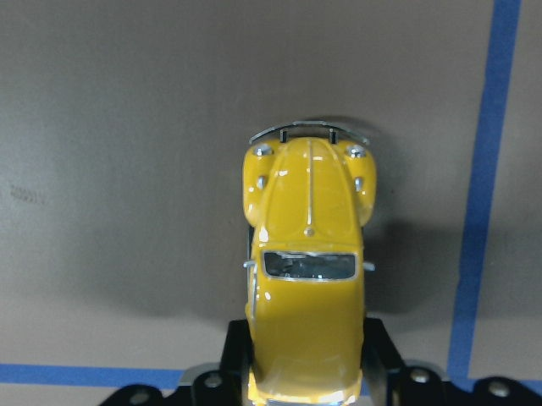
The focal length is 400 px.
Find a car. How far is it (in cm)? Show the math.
Pixel: (309, 171)
Endpoints: (246, 263), (362, 263)
Size in the image = 362 − 246 = 116 px
Actual size ≈ 4.0 cm
Distance = focal length × actual size / size in the image = 400 × 4.0 / 116 = 13.8 cm
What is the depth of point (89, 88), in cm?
15.9
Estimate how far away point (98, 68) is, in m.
0.157
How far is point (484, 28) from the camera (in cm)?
14.7
